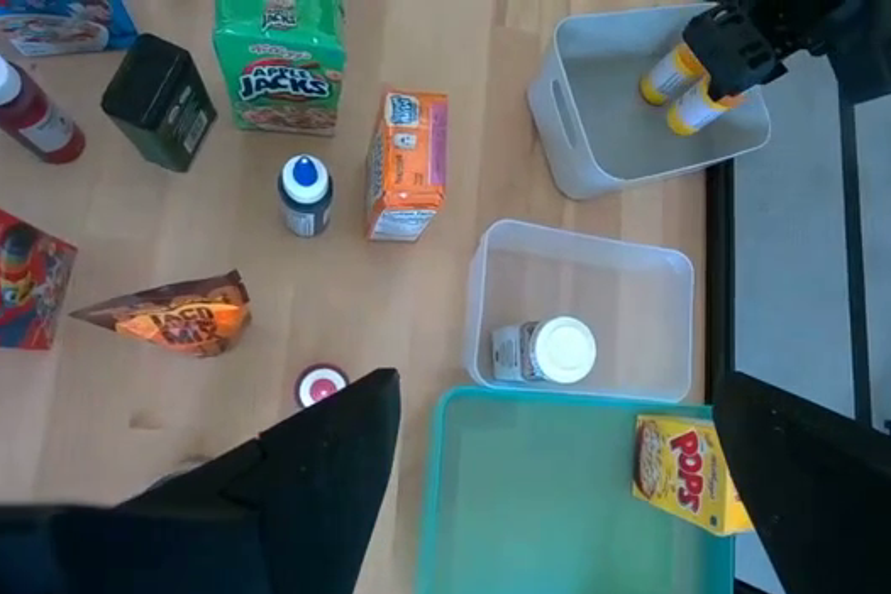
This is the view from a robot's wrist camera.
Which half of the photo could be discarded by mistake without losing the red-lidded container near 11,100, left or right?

right

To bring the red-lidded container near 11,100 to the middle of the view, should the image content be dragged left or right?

right

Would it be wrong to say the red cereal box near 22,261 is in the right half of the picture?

yes

